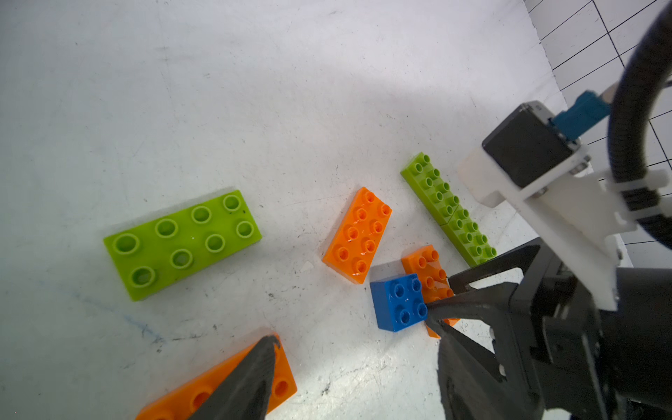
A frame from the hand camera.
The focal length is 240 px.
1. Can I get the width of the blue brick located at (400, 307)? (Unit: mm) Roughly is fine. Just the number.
36
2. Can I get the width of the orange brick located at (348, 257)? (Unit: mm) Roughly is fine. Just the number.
31
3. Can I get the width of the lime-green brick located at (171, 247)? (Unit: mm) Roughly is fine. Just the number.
30
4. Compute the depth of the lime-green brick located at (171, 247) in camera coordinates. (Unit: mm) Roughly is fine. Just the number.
117
